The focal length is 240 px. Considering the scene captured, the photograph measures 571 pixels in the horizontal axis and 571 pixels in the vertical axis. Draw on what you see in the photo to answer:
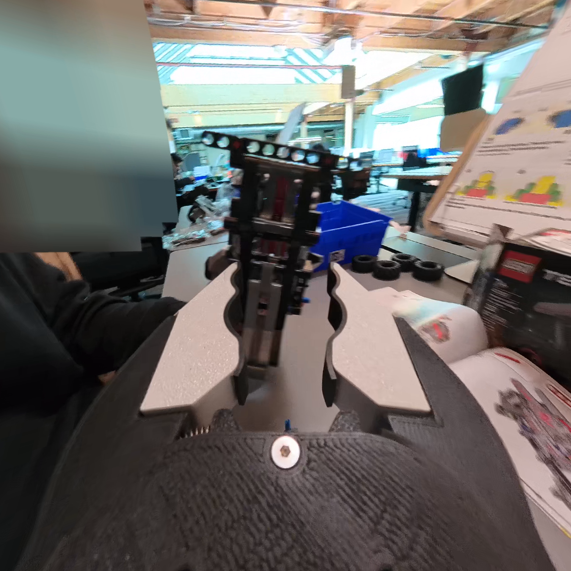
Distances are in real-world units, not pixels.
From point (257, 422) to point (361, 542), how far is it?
23.9cm

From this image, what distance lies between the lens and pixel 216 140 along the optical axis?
12.8 centimetres

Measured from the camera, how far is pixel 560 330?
0.244 m

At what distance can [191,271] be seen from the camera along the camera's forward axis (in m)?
0.634

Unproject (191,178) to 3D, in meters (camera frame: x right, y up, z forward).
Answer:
(-1.329, 1.505, 3.382)

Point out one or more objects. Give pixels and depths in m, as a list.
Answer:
- box [525, 296]: 0.263 m
- instruction booklet [525, 414]: 0.229 m

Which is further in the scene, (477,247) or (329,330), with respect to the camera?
(477,247)

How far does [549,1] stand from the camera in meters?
4.214

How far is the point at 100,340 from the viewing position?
34.5 cm

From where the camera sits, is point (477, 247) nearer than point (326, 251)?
Yes

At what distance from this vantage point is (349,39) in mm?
4199

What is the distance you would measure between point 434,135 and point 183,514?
6495mm

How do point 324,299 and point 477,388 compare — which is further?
point 324,299

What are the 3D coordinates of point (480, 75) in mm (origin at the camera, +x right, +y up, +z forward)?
(1130, 1215, 1387)

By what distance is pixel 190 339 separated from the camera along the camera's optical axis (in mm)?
81

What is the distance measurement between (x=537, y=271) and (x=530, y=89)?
0.363 m

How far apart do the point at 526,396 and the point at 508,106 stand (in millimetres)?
476

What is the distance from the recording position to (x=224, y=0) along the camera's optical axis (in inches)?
131.07
